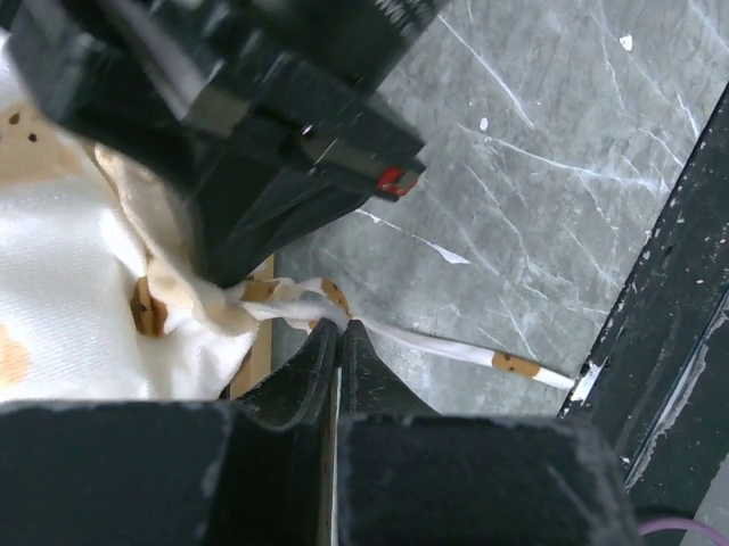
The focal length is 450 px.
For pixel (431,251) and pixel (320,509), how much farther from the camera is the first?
around 21.8 cm
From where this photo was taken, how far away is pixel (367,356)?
around 10.7 cm
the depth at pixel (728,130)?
around 28.9 cm
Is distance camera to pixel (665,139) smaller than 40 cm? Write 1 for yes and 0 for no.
1
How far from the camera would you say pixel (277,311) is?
around 17.0 cm
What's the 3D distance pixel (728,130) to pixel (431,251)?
around 21.1 cm
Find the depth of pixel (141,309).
around 17.4 cm
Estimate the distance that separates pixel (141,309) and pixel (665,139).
around 32.6 cm
